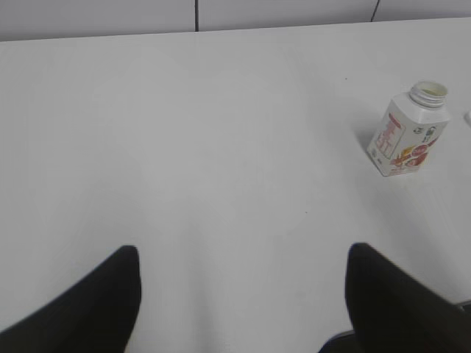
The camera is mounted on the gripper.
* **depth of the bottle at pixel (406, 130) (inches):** 16.6
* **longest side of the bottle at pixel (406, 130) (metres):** 0.125
